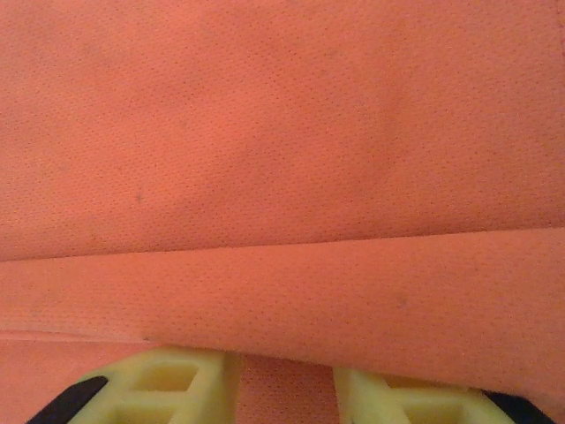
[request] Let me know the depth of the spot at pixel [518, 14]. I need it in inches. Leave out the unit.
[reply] 3.1
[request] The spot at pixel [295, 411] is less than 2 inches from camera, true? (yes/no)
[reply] no
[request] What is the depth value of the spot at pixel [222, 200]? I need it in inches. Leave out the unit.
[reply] 4.0
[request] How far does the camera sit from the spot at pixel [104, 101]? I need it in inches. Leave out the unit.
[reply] 4.3
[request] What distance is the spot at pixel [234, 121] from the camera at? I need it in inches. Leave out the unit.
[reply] 3.9
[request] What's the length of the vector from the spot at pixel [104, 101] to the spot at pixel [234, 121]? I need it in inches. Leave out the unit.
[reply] 1.8
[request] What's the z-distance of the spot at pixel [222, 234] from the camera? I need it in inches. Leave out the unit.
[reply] 4.0
